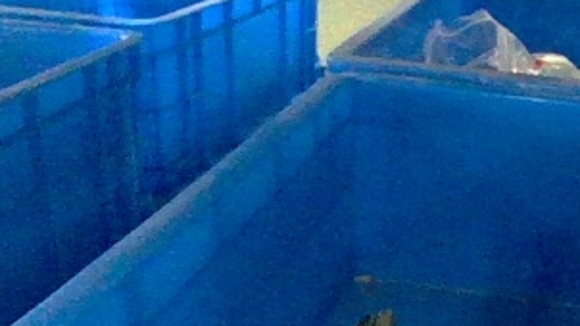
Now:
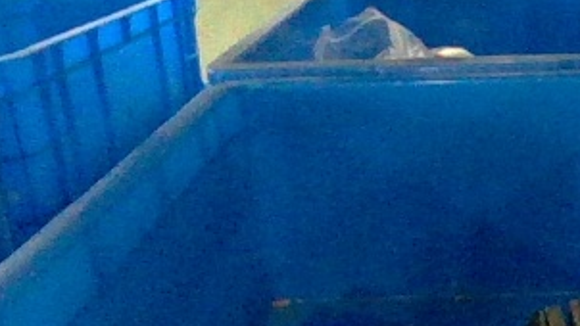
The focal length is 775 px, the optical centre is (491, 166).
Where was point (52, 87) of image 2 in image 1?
[189, 49]
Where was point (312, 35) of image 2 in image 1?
[424, 28]
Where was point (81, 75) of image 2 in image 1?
[214, 41]
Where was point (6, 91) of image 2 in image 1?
[150, 50]
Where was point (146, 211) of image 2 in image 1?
[262, 188]
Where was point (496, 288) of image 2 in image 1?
[561, 298]
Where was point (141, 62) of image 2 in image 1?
[266, 32]
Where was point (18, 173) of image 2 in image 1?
[149, 124]
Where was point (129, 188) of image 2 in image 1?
[251, 167]
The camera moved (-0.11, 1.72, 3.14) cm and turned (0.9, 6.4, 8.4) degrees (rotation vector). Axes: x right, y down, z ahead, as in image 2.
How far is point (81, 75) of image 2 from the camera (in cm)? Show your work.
Match in image 1: (214, 41)
Lens distortion: small
With the camera's turn undone = (214, 41) rotated by (-0.9, -6.4, -8.4) degrees = (97, 98)
Disparity in y = 98 - 75 = 23 px
Pixels from centre = 98 - 166 = -68 px
Depth = (focal length × move down - pixels from centre × move ahead) / disparity = (775 × 1.72 - (-68) × 3.14) / 23 = (1333 - (-213.52)) / 23 = 1546.52 / 23 = 67.2 cm
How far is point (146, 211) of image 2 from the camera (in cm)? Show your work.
Match in image 1: (262, 188)
Lens distortion: small
With the camera's turn undone = (262, 188) rotated by (-0.9, -6.4, -8.4) degrees = (171, 242)
Disparity in y = 242 - 211 = 31 px
Pixels from centre = 242 - 166 = 76 px
Depth = (focal length × move down - pixels from centre × move ahead) / disparity = (775 × 1.72 - 76 × 3.14) / 31 = (1333 - 238.64) / 31 = 1094.36 / 31 = 35.3 cm
